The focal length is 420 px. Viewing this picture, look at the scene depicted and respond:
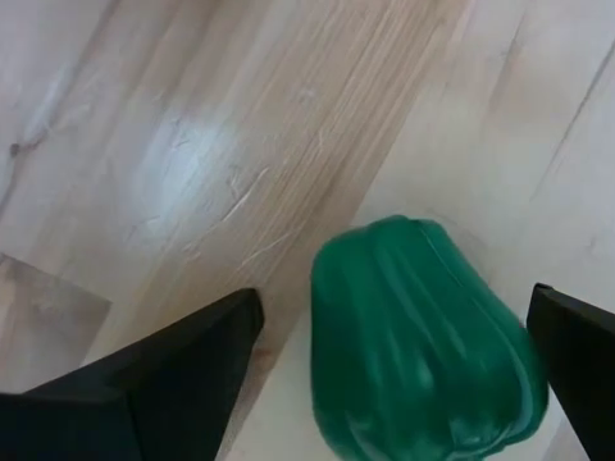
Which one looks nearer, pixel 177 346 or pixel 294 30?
pixel 177 346

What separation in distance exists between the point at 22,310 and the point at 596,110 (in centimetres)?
15.2

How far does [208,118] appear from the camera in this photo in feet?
0.329

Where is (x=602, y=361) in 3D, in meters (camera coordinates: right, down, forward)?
(0.055, 0.025, 0.072)

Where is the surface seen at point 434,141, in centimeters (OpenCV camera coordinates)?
(3.2, -2.2, 10.2)

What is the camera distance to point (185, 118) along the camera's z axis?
10.0 cm

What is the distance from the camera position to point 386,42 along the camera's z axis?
0.326 feet

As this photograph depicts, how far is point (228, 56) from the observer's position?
9.9cm

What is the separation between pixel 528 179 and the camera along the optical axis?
0.341 feet

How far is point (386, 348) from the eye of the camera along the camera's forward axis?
81 mm

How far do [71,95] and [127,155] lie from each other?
0.018 m

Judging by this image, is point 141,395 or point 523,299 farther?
point 523,299

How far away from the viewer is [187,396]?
7.6 cm

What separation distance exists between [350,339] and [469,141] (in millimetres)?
58

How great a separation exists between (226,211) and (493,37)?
0.079 m

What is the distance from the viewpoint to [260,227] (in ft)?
0.339

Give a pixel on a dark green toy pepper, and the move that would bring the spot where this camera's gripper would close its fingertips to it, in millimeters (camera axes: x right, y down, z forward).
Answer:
(428, 338), offset (3, 1, -28)
